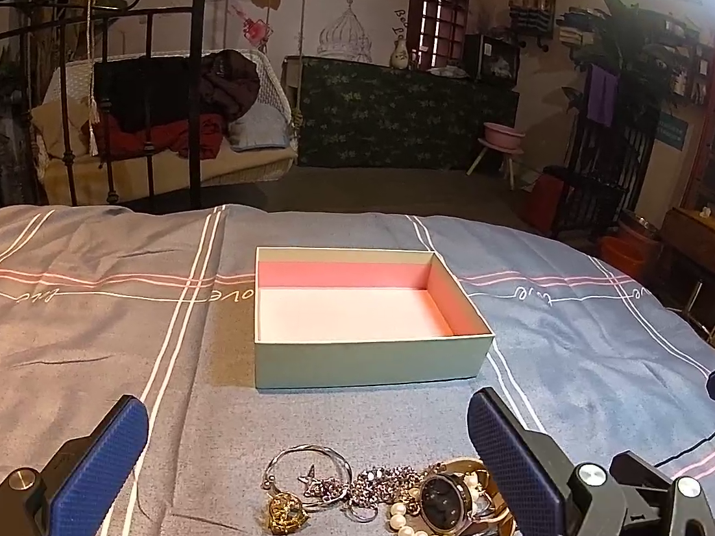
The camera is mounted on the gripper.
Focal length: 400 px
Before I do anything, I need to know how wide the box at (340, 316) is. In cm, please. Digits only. 22.1
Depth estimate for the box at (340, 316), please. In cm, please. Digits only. 40.9
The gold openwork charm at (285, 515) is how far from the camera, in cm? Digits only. 20.8
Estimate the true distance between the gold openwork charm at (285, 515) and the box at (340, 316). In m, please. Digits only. 0.230
